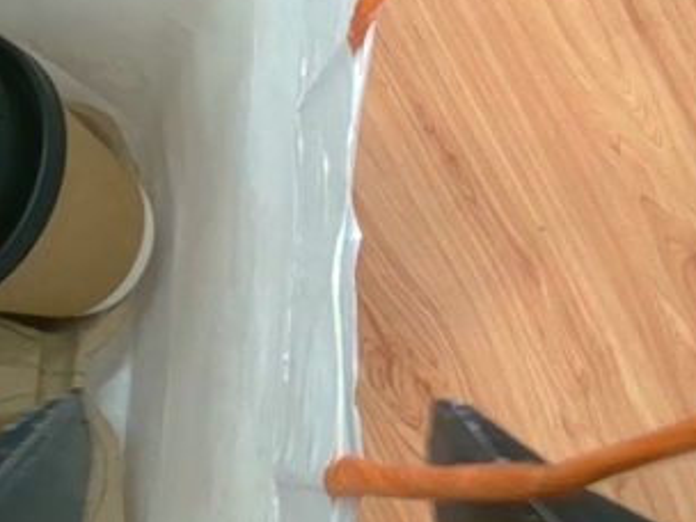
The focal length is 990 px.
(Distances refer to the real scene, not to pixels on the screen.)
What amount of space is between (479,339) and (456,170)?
82mm

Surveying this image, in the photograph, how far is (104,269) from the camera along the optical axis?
32.2cm

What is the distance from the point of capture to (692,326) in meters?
0.517

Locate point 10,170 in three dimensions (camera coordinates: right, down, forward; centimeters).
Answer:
(-9.3, -2.5, 26.6)

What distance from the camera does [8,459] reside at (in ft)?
0.369

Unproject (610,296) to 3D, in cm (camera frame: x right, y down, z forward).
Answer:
(12.9, 1.8, 50.1)

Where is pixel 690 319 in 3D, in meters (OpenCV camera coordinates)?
(0.174, 0.030, 0.518)

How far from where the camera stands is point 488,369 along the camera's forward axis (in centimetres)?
46.6

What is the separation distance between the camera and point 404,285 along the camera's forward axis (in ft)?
1.505

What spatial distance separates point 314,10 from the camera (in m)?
0.203

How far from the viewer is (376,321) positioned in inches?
17.71

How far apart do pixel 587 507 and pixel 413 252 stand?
1.190ft

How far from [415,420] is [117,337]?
144 millimetres

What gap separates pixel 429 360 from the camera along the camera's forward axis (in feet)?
1.496

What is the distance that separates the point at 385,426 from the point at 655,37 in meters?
0.263

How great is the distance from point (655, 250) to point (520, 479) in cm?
43.2

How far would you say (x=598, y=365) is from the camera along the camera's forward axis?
0.491 m
